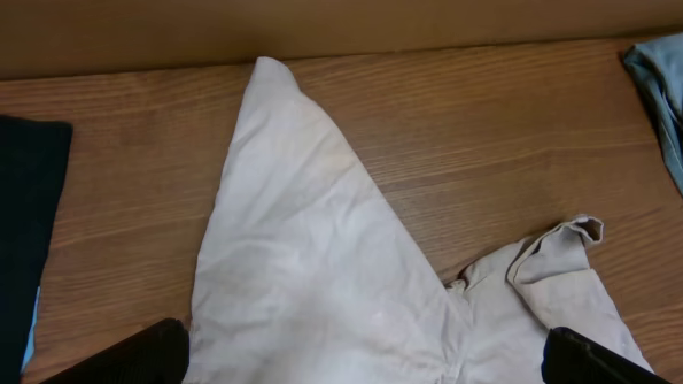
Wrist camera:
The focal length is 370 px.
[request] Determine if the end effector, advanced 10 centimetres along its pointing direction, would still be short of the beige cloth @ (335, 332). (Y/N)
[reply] Y
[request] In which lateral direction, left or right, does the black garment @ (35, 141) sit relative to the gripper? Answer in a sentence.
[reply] To grasp the black garment @ (35, 141), the jaws have to slide left.
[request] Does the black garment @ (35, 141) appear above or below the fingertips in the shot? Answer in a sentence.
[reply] In the shot, the black garment @ (35, 141) is above the fingertips.
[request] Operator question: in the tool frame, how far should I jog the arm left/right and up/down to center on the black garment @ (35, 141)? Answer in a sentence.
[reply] In the gripper's own frame, pointing the fingers straight at the black garment @ (35, 141) calls for a shift of 31.1 centimetres left and 2.4 centimetres down.
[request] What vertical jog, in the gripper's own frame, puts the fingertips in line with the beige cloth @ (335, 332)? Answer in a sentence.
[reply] The up/down offset of the beige cloth @ (335, 332) from the tool axis, in the gripper's own frame, is 20.3 centimetres down.
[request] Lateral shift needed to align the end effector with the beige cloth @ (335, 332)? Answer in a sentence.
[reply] Compared with the fingertips, the beige cloth @ (335, 332) sits off to the side by 3.3 centimetres left.
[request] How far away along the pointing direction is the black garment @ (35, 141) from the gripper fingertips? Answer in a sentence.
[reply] Ignoring sideways offset, the black garment @ (35, 141) is ahead of the fingertips along the gripper's pointing direction by 26.4 centimetres.
